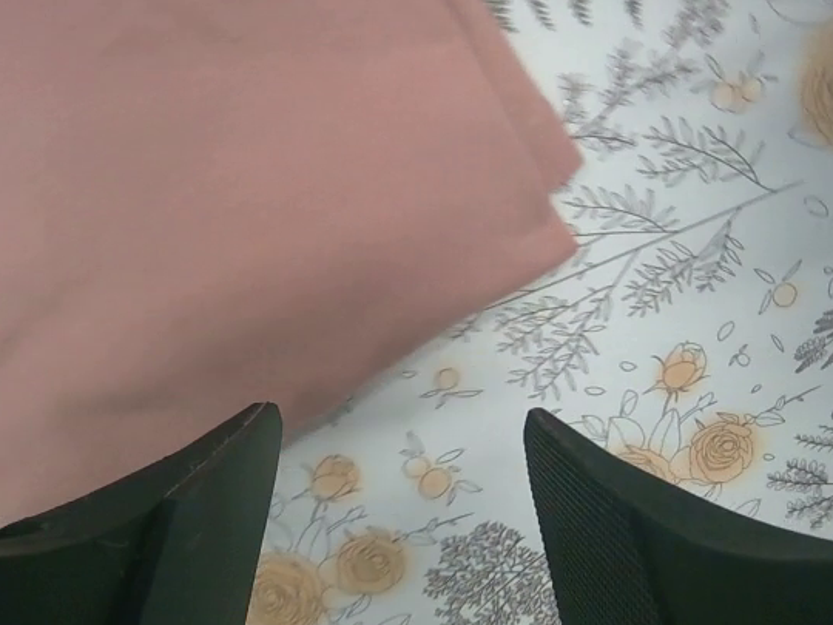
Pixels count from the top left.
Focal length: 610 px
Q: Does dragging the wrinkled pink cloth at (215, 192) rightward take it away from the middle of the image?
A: no
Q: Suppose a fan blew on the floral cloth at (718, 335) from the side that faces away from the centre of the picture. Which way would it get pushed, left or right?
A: left
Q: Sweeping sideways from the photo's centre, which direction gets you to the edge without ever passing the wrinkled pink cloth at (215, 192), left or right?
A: right
